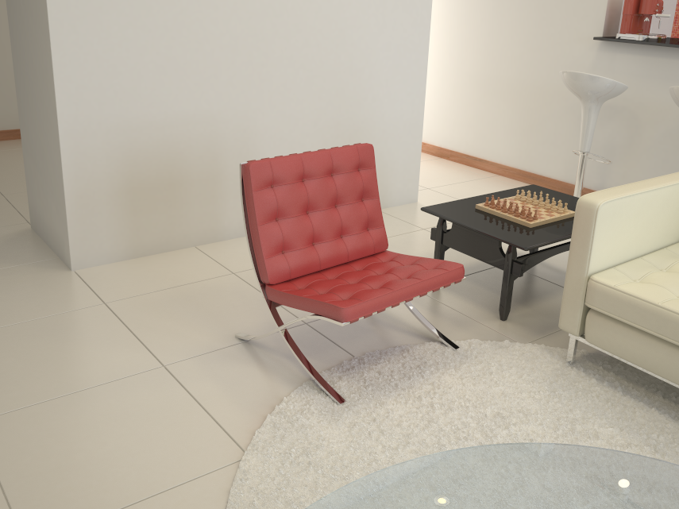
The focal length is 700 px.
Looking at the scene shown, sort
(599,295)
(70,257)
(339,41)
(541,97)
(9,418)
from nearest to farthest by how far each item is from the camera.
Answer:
1. (9,418)
2. (599,295)
3. (70,257)
4. (339,41)
5. (541,97)

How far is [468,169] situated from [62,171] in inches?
143

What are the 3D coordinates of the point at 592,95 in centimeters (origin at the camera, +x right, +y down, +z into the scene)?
(168, -105, 460)

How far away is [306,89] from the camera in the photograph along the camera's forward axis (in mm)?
4272

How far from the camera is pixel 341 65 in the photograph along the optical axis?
4.37 meters

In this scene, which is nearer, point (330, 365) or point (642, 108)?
point (330, 365)

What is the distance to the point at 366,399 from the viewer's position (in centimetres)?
269

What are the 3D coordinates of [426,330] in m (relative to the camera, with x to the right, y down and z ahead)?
(0.40, 0.35, 3.26)

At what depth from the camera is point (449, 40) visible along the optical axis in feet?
20.2

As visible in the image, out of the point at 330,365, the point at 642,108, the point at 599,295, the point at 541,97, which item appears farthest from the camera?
the point at 541,97

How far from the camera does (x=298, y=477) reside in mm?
2278

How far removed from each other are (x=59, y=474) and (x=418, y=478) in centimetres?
123

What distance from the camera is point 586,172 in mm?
5300

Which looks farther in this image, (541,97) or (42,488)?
(541,97)

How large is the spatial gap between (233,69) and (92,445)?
90.3 inches

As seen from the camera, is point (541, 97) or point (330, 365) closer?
point (330, 365)

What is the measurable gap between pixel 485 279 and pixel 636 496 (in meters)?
2.25

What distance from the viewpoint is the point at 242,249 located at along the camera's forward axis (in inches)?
163

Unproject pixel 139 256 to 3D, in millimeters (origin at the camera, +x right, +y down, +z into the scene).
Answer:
(-1125, 8, 3964)

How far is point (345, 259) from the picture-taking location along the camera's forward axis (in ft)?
10.2

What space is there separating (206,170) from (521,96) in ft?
9.42

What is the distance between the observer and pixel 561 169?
18.0 feet

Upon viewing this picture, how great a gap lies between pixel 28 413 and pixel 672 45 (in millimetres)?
4241
